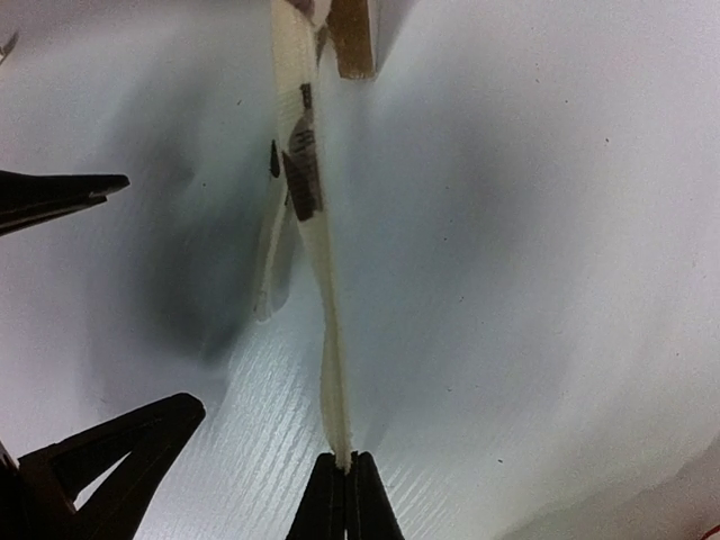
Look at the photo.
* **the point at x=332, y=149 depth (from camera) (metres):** 0.136
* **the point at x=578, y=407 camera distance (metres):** 0.129
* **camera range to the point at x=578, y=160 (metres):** 0.129
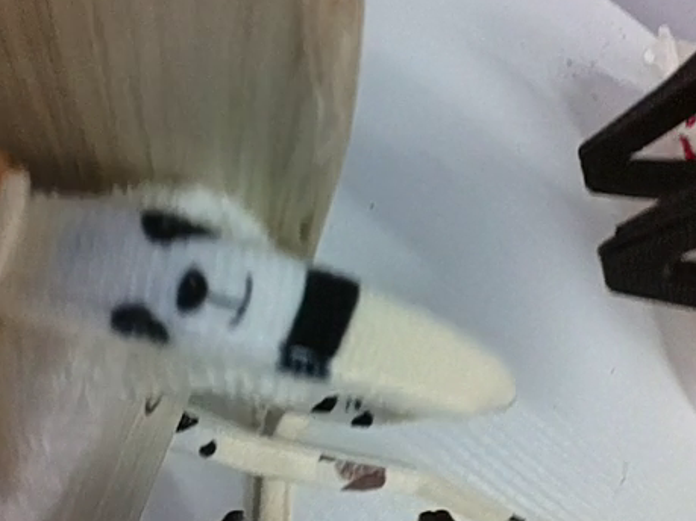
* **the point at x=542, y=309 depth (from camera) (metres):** 0.220
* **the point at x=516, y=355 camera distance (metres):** 0.207
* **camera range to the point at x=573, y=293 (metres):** 0.229
